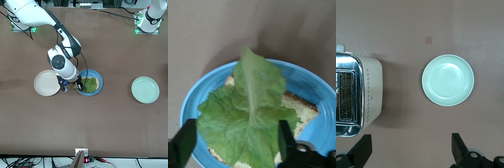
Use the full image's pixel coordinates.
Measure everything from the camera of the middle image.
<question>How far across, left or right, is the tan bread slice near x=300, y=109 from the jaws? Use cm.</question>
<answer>right 6.9</answer>
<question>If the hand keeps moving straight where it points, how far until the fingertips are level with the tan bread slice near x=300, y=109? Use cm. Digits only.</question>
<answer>5.4</answer>
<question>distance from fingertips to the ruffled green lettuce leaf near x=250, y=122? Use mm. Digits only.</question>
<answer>11</answer>
